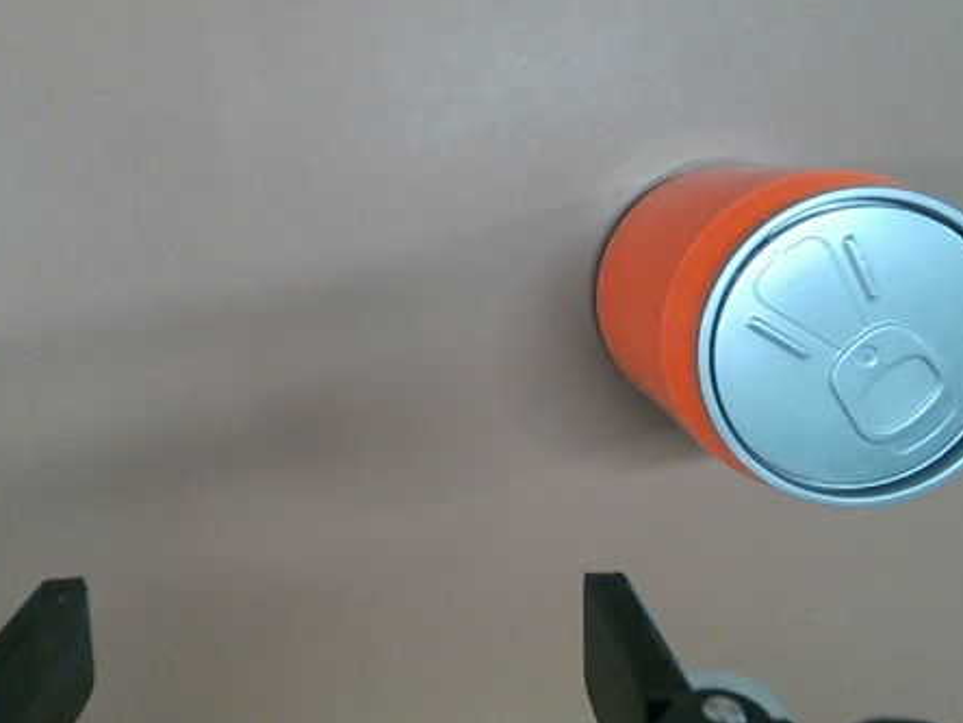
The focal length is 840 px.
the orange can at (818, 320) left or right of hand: right
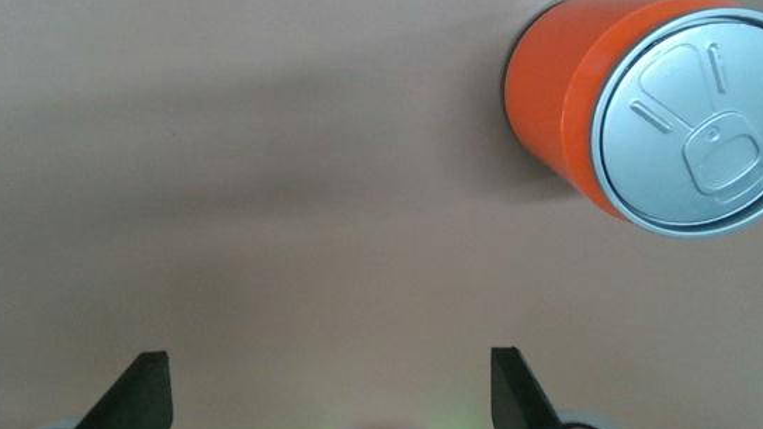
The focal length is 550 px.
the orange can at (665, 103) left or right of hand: right
